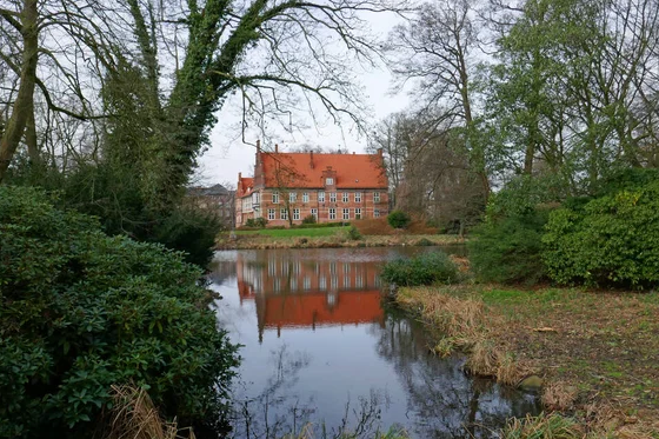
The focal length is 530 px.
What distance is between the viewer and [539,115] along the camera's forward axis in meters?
14.0

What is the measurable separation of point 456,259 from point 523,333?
13.2 m

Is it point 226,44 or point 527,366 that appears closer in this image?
point 527,366

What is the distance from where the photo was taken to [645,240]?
1107 cm

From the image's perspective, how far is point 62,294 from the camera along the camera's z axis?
3.89m

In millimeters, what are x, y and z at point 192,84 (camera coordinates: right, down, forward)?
(-3316, -3276, 12950)

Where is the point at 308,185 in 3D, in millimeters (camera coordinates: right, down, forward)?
(-2289, -3805, 59571)

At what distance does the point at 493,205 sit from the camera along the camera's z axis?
14.2 meters

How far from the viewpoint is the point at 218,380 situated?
4975 millimetres

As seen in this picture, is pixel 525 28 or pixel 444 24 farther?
pixel 444 24

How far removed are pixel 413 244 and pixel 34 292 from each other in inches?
1307

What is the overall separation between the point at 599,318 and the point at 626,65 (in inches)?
341

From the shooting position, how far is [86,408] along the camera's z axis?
3.54 metres

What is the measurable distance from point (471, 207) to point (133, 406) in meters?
32.8

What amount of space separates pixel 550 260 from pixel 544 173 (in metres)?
2.90

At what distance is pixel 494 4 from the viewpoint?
60.9 ft

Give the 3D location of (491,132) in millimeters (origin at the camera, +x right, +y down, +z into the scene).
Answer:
(4343, -2337, 14262)

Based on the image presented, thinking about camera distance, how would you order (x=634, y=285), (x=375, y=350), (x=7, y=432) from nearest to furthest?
(x=7, y=432)
(x=375, y=350)
(x=634, y=285)

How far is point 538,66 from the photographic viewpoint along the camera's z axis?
1383 cm

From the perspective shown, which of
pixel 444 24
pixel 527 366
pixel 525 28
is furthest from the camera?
pixel 444 24

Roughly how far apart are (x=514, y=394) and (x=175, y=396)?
4024mm

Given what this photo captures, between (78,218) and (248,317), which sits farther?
(248,317)

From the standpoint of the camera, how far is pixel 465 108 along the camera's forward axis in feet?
69.1
